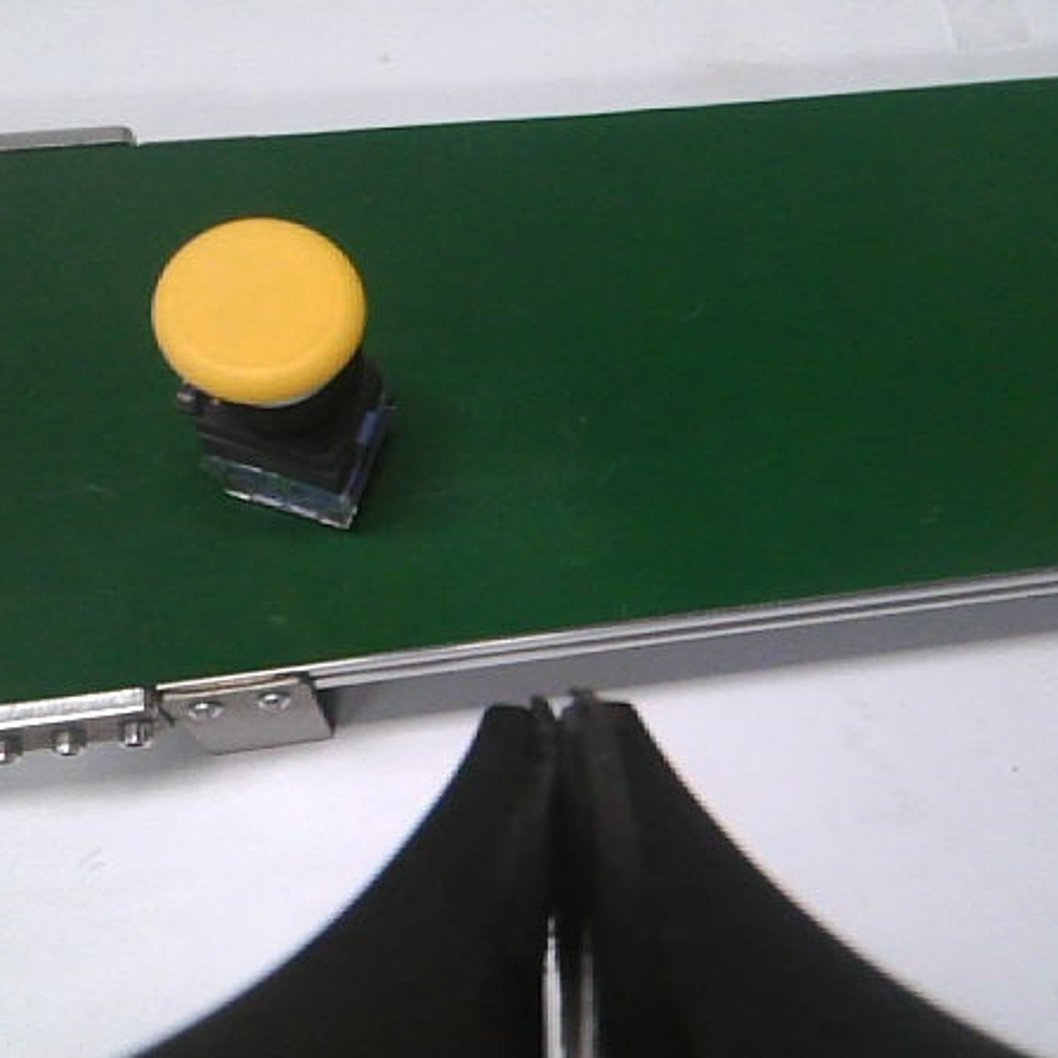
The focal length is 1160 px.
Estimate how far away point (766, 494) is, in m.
0.290
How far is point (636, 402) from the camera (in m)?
0.297
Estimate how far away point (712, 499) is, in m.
0.289
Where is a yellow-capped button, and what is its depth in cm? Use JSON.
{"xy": [258, 305], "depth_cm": 21.6}
